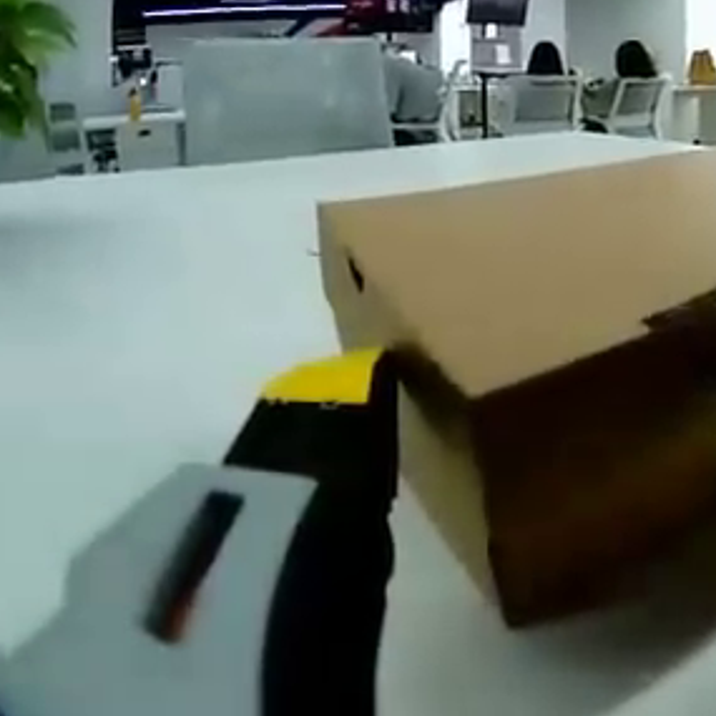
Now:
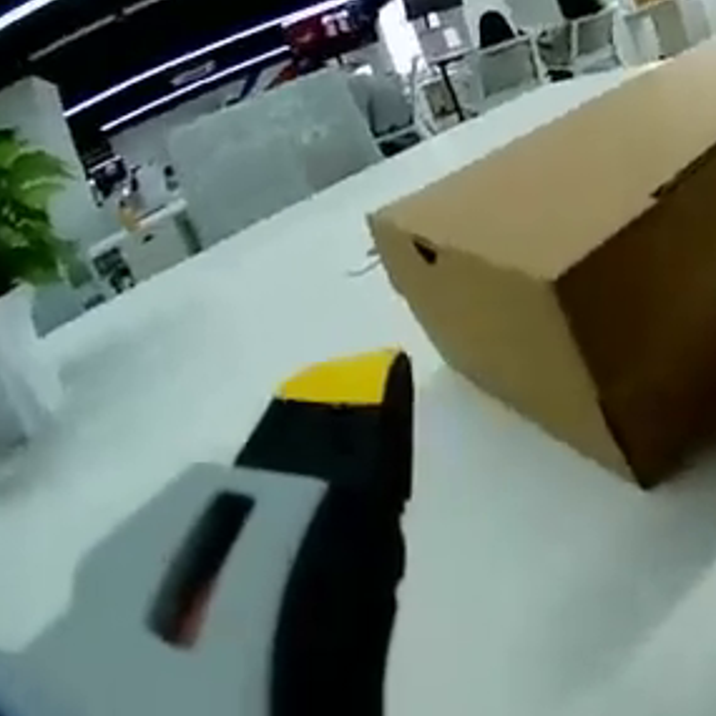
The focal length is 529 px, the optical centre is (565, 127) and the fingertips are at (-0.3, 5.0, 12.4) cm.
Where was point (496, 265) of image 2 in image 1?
[417, 338]
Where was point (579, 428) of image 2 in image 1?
[462, 533]
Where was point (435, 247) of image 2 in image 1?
[365, 276]
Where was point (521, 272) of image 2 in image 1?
[441, 369]
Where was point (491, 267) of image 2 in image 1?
[411, 336]
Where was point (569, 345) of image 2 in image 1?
[472, 470]
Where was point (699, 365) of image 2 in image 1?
[643, 528]
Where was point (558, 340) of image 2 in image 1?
[471, 455]
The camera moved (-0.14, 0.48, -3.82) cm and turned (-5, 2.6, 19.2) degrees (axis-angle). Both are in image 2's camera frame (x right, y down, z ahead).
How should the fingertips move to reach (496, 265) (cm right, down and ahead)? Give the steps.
Match in image 1: (417, 338)
Lens distortion: too large to triangulate
Estimated depth ≈ 14.7 cm
Right of the camera = (x - centre x) * depth / focal length = (496 - 565) * 14.7 / 529 = -1.9 cm
Down from the camera = (y - centre y) * depth / focal length = (265 - 127) * 14.7 / 529 = 3.8 cm
From the fingertips = (right, down, depth) - fingertips = (-1.9, 3.8, 14.7) - (-0.3, 5.0, 12.4) = (-1.6, -1.2, 2.3) cm
Between the fingers? no
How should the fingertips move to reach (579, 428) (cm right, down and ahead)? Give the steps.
Match in image 1: (462, 533)
Lens distortion: too large to triangulate
Estimated depth ≈ 16.2 cm
Right of the camera ≈ 0.5 cm
Down from the camera ≈ 10.4 cm
From the fingertips = (right, down, depth) - fingertips = (0.5, 10.4, 16.2) - (-0.3, 5.0, 12.4) = (0.8, 5.4, 3.8) cm
Between the fingers? no
